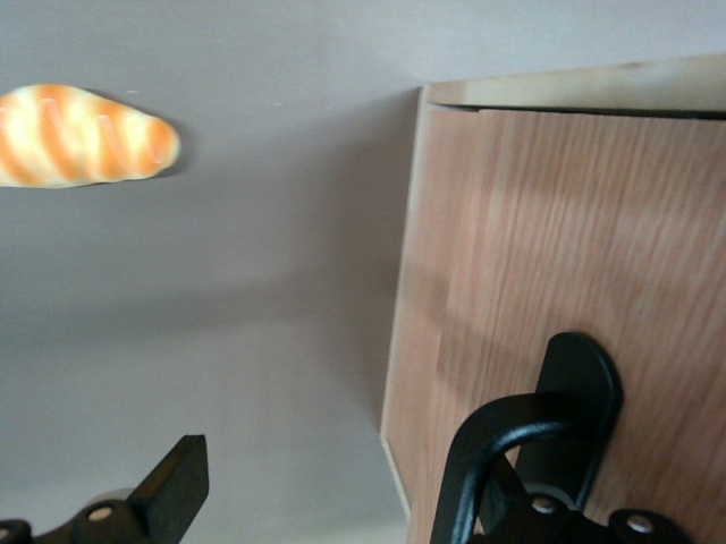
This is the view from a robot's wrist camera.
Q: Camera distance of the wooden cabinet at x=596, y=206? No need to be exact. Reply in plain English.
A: About 15 cm.
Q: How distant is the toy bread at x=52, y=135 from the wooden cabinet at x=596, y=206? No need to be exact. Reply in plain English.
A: Close to 30 cm.
